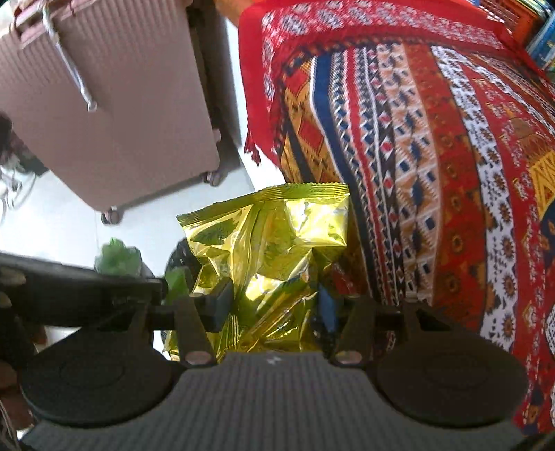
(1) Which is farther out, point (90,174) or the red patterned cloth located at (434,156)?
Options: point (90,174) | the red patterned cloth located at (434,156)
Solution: point (90,174)
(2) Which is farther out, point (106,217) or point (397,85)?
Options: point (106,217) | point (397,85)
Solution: point (106,217)
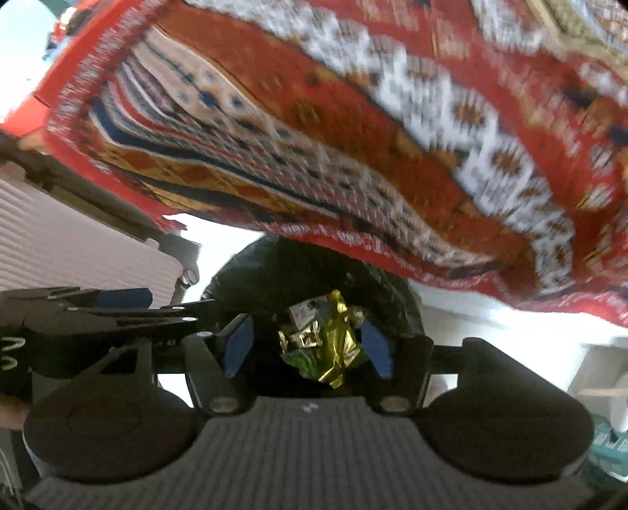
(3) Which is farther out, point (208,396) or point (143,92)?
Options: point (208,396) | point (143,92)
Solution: point (143,92)
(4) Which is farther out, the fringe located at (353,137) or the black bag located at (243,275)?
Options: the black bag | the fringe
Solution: the black bag
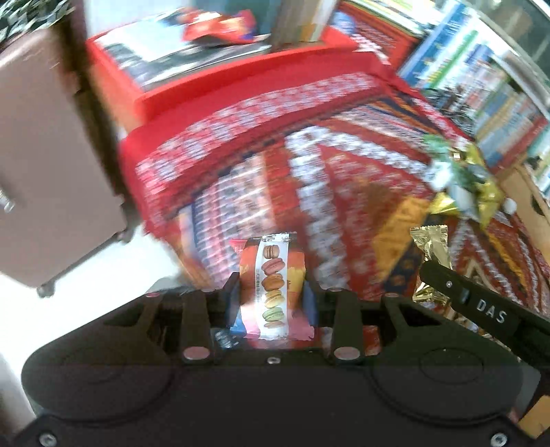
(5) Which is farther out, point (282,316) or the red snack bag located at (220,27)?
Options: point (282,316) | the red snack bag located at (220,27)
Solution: the red snack bag located at (220,27)
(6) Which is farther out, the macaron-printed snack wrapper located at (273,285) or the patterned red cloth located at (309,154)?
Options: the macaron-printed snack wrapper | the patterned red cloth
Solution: the patterned red cloth
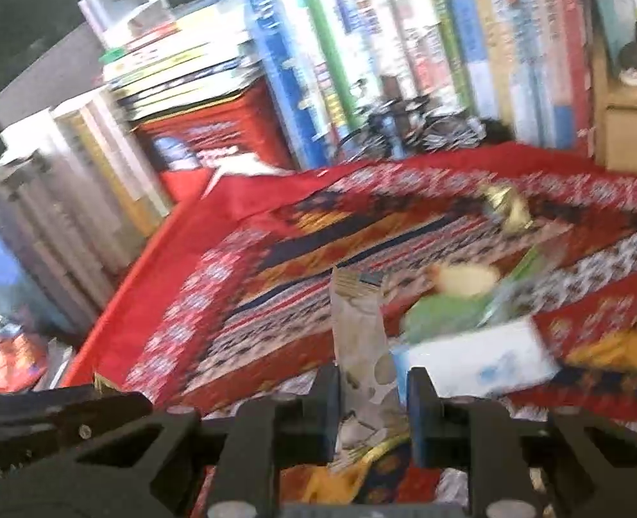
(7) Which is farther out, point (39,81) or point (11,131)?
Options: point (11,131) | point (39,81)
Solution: point (39,81)
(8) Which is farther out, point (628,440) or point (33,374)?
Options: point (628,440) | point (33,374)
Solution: point (33,374)
